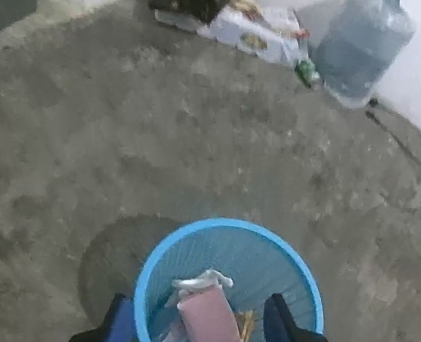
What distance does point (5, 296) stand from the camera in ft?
1.632

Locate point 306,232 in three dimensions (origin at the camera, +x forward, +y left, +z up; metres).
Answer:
(0.768, -0.222, -0.136)

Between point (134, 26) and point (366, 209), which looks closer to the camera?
point (366, 209)

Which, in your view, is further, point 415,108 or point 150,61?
point 415,108

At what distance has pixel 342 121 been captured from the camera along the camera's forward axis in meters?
1.071

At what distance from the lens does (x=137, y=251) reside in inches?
24.54

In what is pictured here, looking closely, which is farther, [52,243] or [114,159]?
[114,159]

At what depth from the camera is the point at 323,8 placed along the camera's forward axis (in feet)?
3.767

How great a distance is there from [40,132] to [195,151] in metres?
0.358

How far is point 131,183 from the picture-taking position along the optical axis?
0.704m

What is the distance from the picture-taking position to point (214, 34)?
1095 millimetres

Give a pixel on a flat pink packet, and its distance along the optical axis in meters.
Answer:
[207, 326], 0.485 meters

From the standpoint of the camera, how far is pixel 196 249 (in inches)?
18.99

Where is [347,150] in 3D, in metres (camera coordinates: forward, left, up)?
(0.993, -0.413, 0.070)

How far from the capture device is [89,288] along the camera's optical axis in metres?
0.556

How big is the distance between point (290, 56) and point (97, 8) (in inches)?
26.54

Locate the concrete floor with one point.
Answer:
(137,158)

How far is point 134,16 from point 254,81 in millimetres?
464

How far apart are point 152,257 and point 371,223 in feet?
2.216
